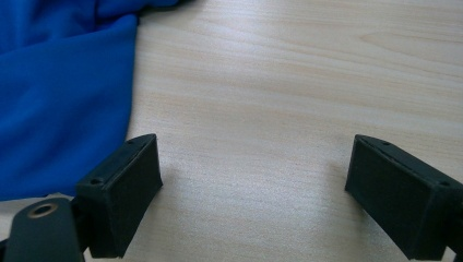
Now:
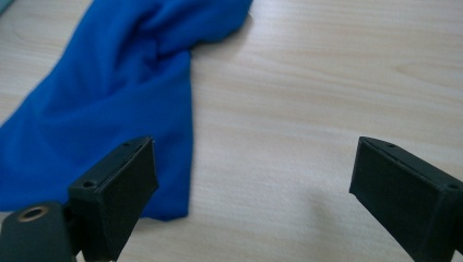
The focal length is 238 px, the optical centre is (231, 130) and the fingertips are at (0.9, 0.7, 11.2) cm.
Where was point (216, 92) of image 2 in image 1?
[163, 59]
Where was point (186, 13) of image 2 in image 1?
out of view
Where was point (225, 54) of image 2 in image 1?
[177, 21]
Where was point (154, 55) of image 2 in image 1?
[91, 13]
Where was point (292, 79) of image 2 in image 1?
[249, 46]
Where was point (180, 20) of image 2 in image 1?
out of view
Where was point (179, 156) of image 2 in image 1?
[108, 123]
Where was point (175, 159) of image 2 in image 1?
[102, 126]
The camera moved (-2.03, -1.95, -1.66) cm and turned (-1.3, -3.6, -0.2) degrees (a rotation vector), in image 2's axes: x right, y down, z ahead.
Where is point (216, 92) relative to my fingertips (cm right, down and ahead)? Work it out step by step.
In image 1: (163, 59)
Lens distortion: small
Without the rotation = (163, 59) rotated by (1.3, 3.6, 0.2) degrees = (179, 54)
Shift in y = 54 - 92 = -38 px
Pixels from centre = 54 - 130 = -76 px
Depth = (focal length * move down - pixels from centre * move ahead) / shift = (238 * (-1.95) - (-76) * (-1.66)) / (-38) = (-464.1 - 126.16) / (-38) = -590.26 / (-38) = 15.5 cm
Right of the camera = (x - centre x) * depth / focal length = (216 - 231) * 15.5 / 238 = -1.0 cm
Down from the camera = (y - centre y) * depth / focal length = (92 - 130) * 15.5 / 238 = -2.5 cm
Offset = (right, down, depth) - fingertips = (-1.0, -2.5, 15.5) - (0.9, 0.7, 11.2) = (-1.9, -3.2, 4.3) cm
Between the fingers? no
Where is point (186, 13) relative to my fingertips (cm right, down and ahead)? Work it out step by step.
In image 1: out of view, so can't triangulate
Depth ≈ 15.2 cm
Right of the camera = (x - centre x) * depth / focal length = (186 - 231) * 15.2 / 238 = -2.9 cm
Down from the camera = (y - centre y) * depth / focal length = (13 - 130) * 15.2 / 238 = -7.5 cm
Offset = (right, down, depth) - fingertips = (-2.9, -7.5, 15.2) - (0.9, 0.7, 11.2) = (-3.8, -8.2, 4.0) cm
Between the fingers? no
